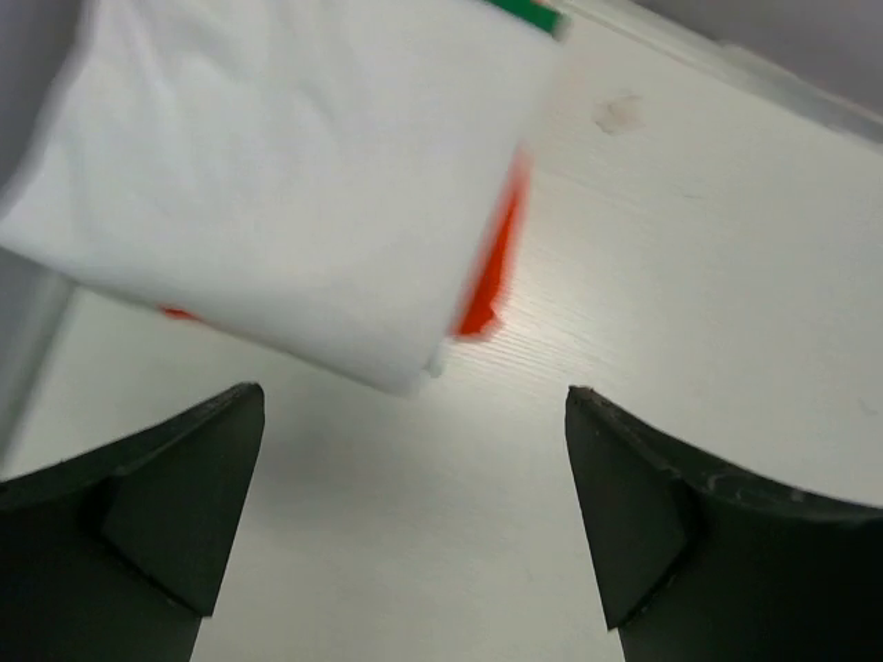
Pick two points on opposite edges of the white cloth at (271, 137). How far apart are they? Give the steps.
True span ≈ 22.9 cm
Endpoints: (83, 63), (489, 223)
Span in the image = √((489 - 83)² + (223 - 63)²) = 436 px
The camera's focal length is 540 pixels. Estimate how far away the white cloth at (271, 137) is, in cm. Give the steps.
Depth = focal length · true span / span in the image = 540 · 22.9 / 436 = 28.4 cm
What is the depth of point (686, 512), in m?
0.08
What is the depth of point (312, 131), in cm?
28.4
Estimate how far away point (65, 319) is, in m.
0.32
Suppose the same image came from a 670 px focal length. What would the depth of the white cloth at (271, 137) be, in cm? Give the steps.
Depth = focal length · true span / span in the image = 670 · 22.9 / 436 = 35.2 cm
